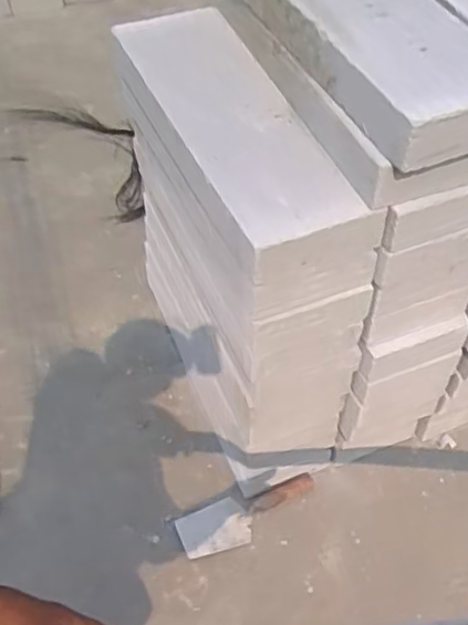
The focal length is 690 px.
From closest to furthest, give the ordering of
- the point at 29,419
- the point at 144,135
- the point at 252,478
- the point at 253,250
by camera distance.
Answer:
1. the point at 253,250
2. the point at 144,135
3. the point at 252,478
4. the point at 29,419

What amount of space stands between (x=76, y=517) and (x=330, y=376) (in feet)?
2.279

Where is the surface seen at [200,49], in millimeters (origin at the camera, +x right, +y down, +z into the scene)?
(-54, -436, 1168)

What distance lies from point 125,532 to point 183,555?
152 mm

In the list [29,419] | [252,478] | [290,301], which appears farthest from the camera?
[29,419]

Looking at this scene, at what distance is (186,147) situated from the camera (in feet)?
3.832

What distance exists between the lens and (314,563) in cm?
139.5

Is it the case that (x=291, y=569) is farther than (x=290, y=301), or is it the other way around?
(x=291, y=569)

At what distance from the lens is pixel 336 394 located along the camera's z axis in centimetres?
125.6

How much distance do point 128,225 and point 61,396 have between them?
23.27 inches

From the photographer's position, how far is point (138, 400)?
166.5cm

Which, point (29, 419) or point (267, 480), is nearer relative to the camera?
point (267, 480)

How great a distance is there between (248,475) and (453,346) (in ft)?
1.626

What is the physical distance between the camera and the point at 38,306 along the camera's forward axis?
188.8 cm

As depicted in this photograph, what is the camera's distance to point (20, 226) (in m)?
2.127

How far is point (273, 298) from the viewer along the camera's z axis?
96.4 centimetres

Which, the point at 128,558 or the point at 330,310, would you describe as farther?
the point at 128,558

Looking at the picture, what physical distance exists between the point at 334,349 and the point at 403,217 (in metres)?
0.272

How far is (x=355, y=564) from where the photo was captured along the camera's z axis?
1.398 m

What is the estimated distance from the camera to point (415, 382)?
4.131 ft

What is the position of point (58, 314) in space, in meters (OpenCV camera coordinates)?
(-0.465, 0.008, 1.858)

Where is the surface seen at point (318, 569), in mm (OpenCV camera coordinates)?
(174, 530, 1390)

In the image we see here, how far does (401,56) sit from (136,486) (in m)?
1.058
